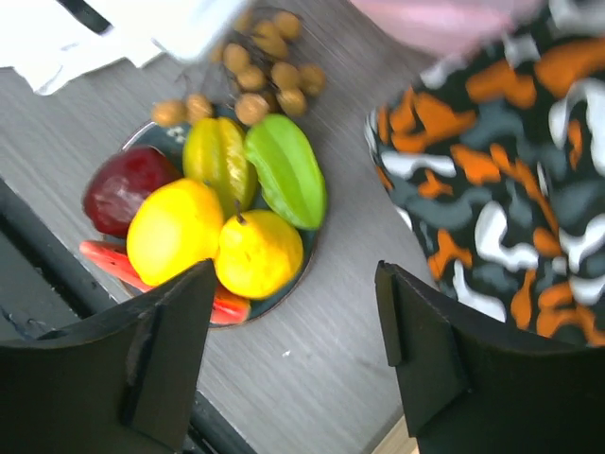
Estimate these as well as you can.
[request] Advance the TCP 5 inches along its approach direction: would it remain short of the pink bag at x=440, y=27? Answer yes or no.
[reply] yes
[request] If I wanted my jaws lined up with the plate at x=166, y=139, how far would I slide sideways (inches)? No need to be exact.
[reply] left 5 inches
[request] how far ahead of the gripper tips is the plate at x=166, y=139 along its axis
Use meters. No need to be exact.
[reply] around 0.21 meters
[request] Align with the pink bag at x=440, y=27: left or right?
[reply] right
